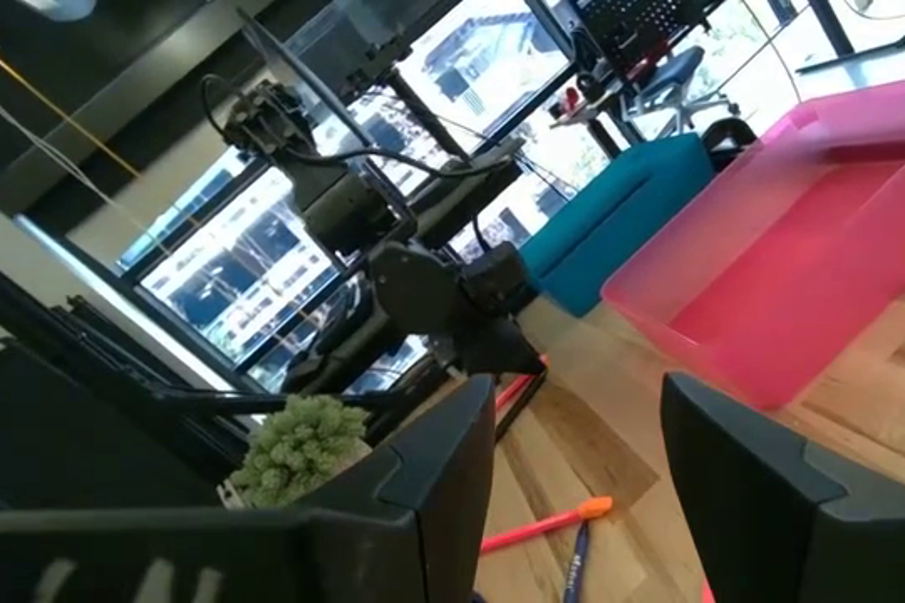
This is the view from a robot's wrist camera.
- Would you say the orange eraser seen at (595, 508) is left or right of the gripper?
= right
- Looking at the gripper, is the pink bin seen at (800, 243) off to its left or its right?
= right
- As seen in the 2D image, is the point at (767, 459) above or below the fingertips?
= below
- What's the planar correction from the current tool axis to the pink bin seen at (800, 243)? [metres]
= 0.208 right / 0.056 down
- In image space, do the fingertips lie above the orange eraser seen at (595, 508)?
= yes
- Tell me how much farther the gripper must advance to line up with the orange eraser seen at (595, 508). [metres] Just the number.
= 0.198
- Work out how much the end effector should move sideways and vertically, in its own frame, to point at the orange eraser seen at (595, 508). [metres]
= 0.030 right / 0.203 down
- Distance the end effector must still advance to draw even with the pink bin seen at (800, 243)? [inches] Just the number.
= 13.4
